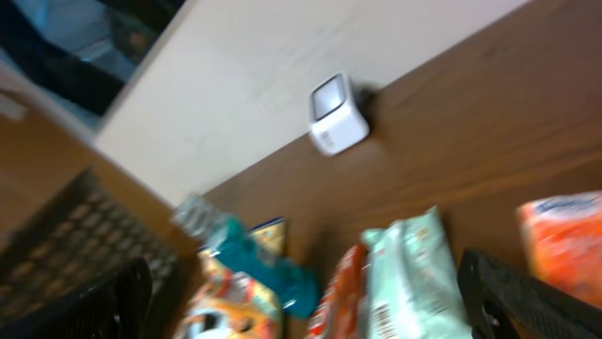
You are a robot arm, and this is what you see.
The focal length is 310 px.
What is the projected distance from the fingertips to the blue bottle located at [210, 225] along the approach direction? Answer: about 0.161 m
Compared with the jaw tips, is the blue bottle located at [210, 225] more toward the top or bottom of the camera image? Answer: top
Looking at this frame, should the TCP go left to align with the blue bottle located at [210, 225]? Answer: yes
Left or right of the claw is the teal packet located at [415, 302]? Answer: right
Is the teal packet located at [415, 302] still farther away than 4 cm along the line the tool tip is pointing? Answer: yes
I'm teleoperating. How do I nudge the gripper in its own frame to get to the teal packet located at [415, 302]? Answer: right: 0.083 m, then down: 0.106 m, then forward: 0.085 m
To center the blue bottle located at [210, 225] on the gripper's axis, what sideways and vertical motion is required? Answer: left: 0.082 m, then down: 0.093 m
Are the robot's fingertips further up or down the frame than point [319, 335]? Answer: up
